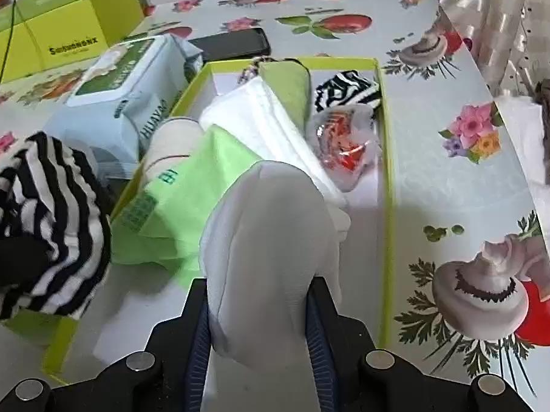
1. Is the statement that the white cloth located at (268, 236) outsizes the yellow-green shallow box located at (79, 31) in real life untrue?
yes
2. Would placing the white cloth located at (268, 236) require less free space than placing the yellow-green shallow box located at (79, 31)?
yes
